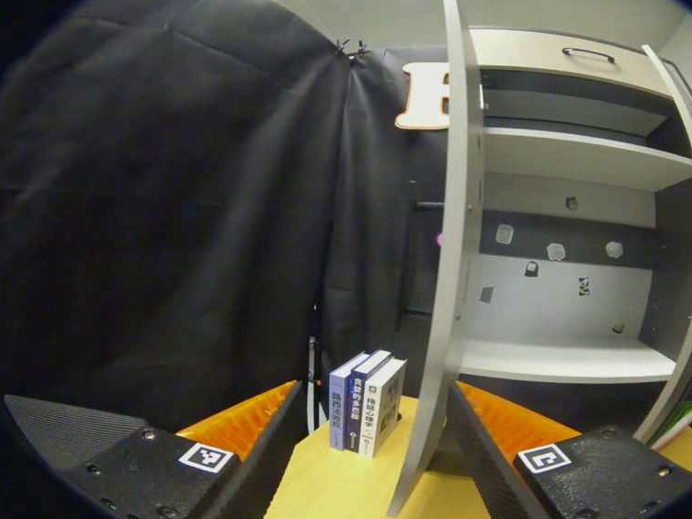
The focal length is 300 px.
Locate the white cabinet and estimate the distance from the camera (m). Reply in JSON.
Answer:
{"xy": [572, 163], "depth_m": 0.430}

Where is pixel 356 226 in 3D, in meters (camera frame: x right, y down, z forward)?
(0.028, -0.108, 0.838)

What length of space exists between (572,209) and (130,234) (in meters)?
0.911

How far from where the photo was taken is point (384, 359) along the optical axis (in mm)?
602

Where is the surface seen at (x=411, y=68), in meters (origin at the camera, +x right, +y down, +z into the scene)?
(0.196, -0.730, 0.772)

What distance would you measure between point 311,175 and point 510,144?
50.0 centimetres

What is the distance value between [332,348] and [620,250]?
2.770 ft

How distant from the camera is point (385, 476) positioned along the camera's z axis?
450 millimetres

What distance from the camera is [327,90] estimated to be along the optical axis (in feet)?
2.546

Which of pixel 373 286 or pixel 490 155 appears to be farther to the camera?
pixel 373 286

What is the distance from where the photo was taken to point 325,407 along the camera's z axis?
832 millimetres

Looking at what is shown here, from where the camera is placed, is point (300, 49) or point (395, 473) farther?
point (300, 49)

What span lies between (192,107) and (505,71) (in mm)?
590

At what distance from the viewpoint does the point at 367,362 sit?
571 millimetres

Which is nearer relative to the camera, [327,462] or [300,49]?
[327,462]

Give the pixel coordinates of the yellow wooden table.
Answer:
[343, 512]

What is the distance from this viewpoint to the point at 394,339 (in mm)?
836

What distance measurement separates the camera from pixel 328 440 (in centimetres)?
58.3

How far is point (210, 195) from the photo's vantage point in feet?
1.704
